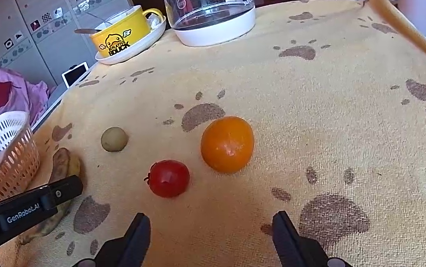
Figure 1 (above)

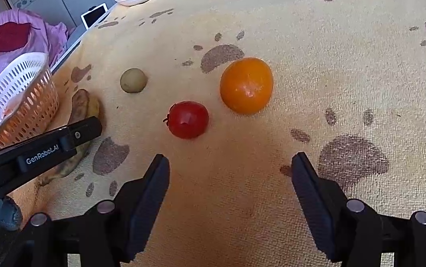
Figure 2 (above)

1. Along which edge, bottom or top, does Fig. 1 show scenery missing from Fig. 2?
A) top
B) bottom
A
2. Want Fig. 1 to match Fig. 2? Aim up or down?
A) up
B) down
B
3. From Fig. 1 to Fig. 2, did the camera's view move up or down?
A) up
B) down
B
